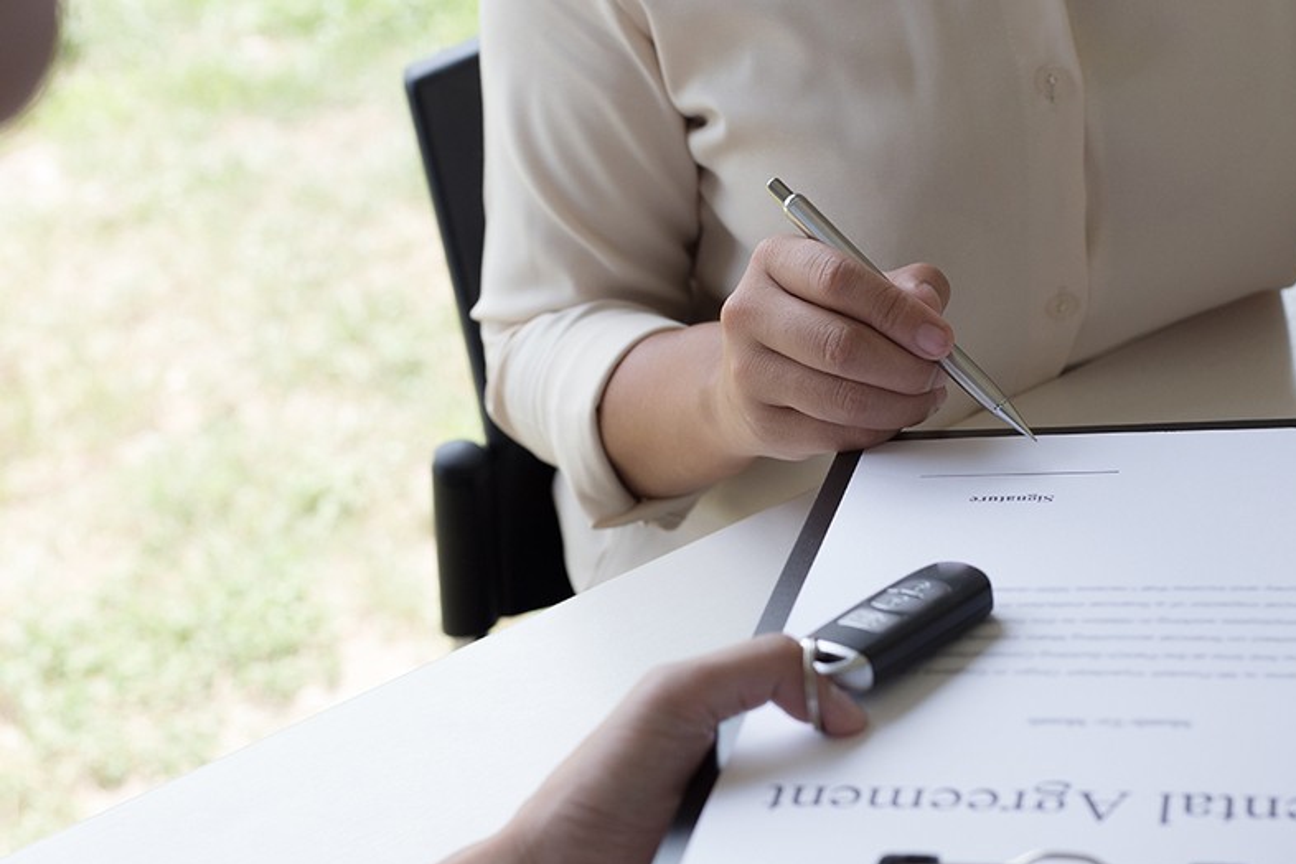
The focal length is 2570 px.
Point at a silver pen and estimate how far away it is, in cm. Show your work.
Pixel: (955, 360)
Endpoints: (769, 182), (1036, 437)
Span in the image = sqrt((1036 - 769)^2 + (437 - 182)^2) = 369 px
True span ≈ 13.0 cm
Depth = focal length * true span / span in the image = 2570 * 13.0 / 369 = 90.5 cm
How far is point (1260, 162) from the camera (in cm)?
107.7
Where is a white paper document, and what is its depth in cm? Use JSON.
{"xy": [1140, 676], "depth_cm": 74.1}
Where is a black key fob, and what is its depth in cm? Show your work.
Pixel: (901, 625)
Endpoints: (815, 670), (986, 577)
Span in the image = sqrt((986 - 815)^2 + (670 - 577)^2) = 195 px
True span ≈ 5.8 cm
Depth = focal length * true span / span in the image = 2570 * 5.8 / 195 = 76.4 cm
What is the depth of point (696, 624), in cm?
90.8
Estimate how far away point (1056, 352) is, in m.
1.071
